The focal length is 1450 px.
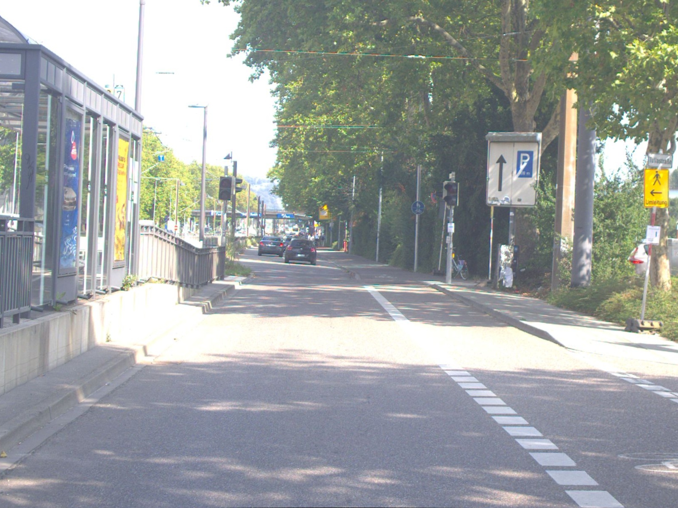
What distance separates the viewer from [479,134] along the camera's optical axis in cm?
4740

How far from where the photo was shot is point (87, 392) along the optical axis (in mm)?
12730

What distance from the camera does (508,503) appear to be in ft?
26.4

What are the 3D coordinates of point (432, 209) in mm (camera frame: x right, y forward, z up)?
(4209, 65119, 1970)

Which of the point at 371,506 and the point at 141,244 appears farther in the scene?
the point at 141,244

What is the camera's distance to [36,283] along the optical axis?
1337 cm

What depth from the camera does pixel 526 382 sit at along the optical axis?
14.3 m

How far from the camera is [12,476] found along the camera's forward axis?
844 cm

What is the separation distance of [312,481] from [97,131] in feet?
28.6

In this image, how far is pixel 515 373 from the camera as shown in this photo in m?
15.4

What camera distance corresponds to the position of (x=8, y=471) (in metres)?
8.71

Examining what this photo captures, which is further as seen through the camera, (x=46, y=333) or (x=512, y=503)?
(x=46, y=333)

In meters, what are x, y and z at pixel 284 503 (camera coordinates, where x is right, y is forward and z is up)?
(-0.30, 7.90, -1.35)

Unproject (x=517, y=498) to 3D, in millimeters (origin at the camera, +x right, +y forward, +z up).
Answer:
(1001, 8174, -1367)

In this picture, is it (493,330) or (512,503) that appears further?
(493,330)

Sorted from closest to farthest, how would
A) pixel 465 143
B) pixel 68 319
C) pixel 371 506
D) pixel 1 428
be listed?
pixel 371 506, pixel 1 428, pixel 68 319, pixel 465 143

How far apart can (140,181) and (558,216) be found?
19447 mm

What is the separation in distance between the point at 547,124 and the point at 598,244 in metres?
8.65

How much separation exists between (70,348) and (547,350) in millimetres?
6749

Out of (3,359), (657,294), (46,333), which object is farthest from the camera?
(657,294)

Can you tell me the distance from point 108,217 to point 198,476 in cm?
946

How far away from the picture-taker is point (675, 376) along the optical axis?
51.7ft

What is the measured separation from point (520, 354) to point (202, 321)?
6.60 metres
